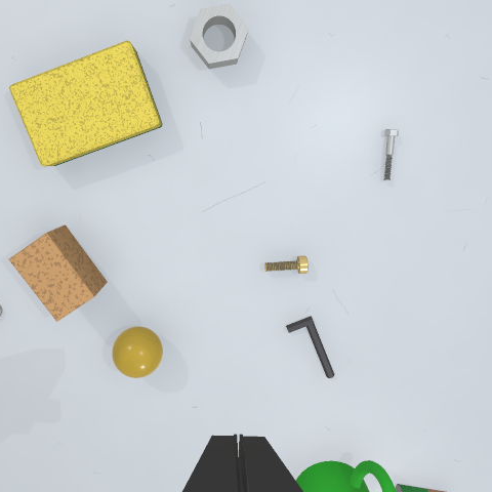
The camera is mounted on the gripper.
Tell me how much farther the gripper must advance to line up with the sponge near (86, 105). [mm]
~231 millimetres

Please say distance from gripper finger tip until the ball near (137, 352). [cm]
~23.2 centimetres

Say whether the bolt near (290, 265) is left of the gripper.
no

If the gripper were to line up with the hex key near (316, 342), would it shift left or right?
right

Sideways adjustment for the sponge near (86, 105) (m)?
0.105 metres to the left

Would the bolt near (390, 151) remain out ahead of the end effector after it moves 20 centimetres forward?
yes

